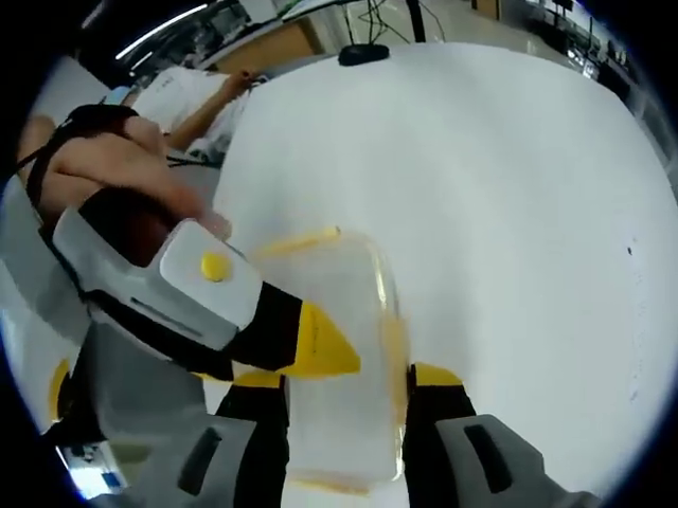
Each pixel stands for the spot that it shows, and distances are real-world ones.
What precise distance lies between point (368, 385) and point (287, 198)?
220mm

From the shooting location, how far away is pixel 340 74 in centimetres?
30.8

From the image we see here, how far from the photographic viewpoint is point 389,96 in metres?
0.26

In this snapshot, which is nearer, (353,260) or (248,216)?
(353,260)

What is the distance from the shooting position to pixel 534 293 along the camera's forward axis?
15.0cm

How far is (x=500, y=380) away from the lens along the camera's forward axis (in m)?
0.14

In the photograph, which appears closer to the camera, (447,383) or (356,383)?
(447,383)

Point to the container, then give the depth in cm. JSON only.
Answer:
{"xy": [350, 413], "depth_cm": 17.4}

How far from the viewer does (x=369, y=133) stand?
0.808 ft

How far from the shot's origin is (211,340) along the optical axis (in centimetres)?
5.5

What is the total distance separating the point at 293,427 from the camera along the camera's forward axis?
184mm

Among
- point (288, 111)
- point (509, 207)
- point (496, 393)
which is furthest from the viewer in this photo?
point (288, 111)

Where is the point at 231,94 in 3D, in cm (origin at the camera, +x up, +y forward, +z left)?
(59.4, 56.4, 39.7)

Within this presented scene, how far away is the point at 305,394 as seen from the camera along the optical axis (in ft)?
0.62

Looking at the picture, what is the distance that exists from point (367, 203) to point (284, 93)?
323mm

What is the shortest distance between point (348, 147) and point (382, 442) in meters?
0.32

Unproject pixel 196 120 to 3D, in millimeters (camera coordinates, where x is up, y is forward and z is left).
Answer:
(487, 539, 505)

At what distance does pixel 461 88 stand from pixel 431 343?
1.162 feet
